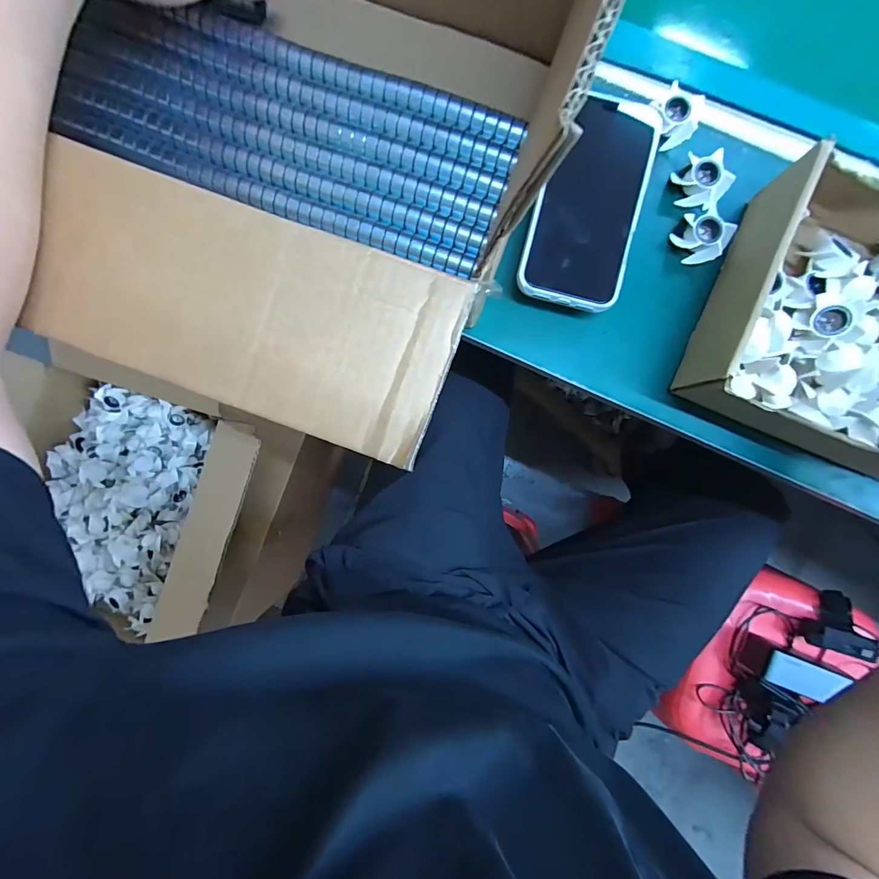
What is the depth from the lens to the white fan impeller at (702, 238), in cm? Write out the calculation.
Edges: (668, 236), (733, 236)
Real span across the line of sight: about 5.5 cm
Apparent span = 733 - 668 = 65 px
Focal length: about 400 px
Distance from the camera = focal length * real span / apparent span = 400 * 5.5 / 65 = 33.8 cm
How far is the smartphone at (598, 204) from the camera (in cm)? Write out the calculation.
Edges: (614, 100), (559, 305)
Real span across the line of sight: about 17.2 cm
Apparent span = sqrt((614 - 559)^2 + (305 - 100)^2) = 212 px
Distance from the camera = focal length * real span / apparent span = 400 * 17.2 / 212 = 32.5 cm
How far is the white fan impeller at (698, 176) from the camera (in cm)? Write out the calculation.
Edges: (669, 178), (735, 178)
Real span across the line of sight: about 5.6 cm
Apparent span = 735 - 669 = 66 px
Distance from the camera = focal length * real span / apparent span = 400 * 5.6 / 66 = 33.9 cm
